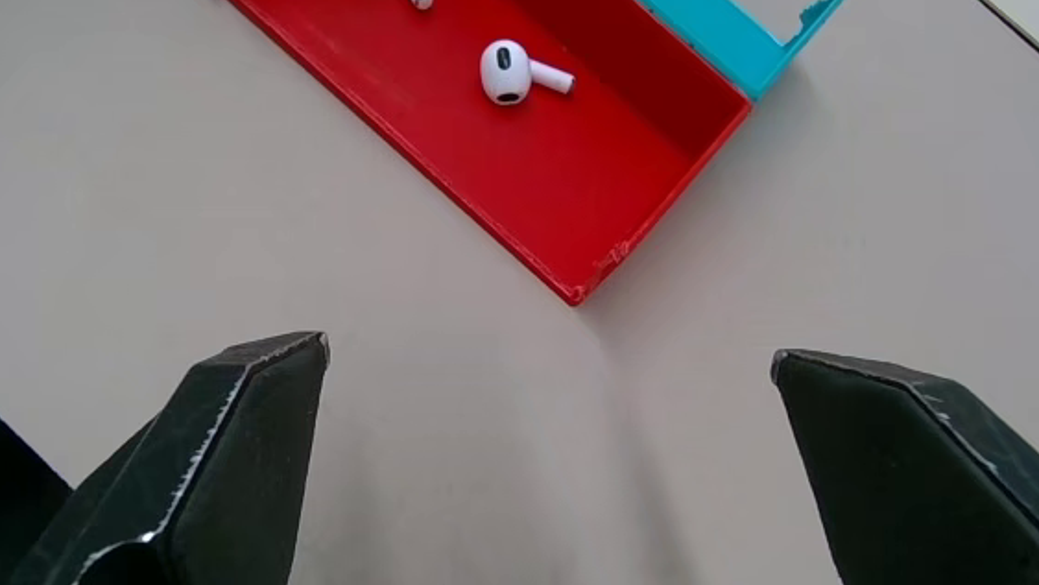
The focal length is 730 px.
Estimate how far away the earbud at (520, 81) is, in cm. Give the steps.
Physical span ≈ 1.5 cm
Opposite edges: (507, 105), (532, 62)
Span in pixels = sqrt((532 - 507)^2 + (105 - 62)^2) = 50 px
Distance from the camera = focal length * physical span / span in pixels = 730 * 1.5 / 50 = 21.9 cm
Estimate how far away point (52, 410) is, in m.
0.16
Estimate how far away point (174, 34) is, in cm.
20.3
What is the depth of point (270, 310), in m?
0.18
